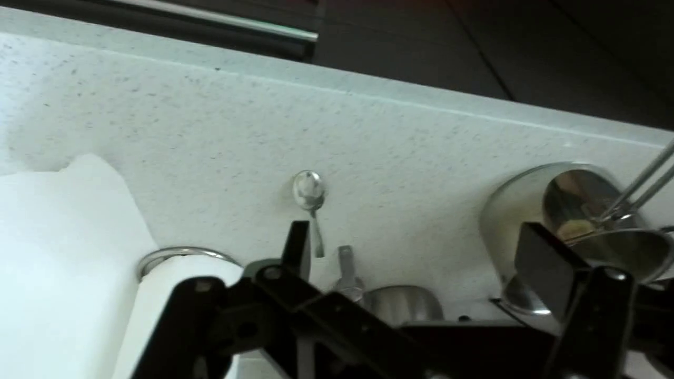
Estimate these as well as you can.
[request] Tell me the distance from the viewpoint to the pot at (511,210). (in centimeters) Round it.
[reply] 41 cm.
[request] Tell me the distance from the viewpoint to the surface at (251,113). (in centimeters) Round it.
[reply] 34 cm.
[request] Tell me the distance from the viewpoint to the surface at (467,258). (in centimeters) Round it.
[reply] 55 cm.
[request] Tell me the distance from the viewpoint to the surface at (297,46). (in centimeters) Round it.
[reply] 37 cm.
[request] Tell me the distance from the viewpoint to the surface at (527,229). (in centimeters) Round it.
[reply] 15 cm.
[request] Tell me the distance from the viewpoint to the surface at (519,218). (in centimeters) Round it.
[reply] 40 cm.
